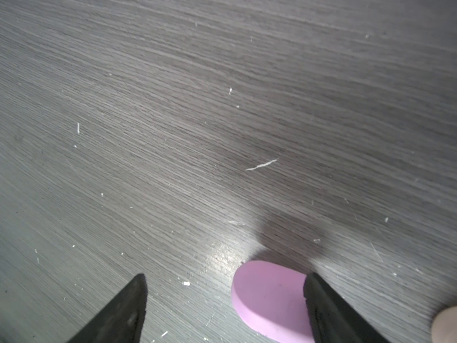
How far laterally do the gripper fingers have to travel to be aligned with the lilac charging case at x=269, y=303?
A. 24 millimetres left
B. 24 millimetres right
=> B
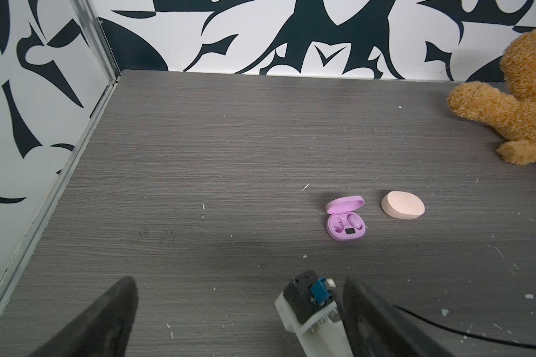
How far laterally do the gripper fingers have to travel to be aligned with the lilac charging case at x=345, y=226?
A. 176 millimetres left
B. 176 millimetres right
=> B
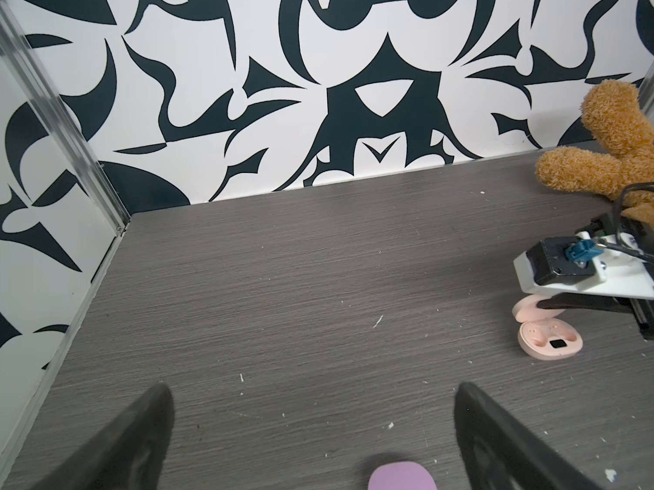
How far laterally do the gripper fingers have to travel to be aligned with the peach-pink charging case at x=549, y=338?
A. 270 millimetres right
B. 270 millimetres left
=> A
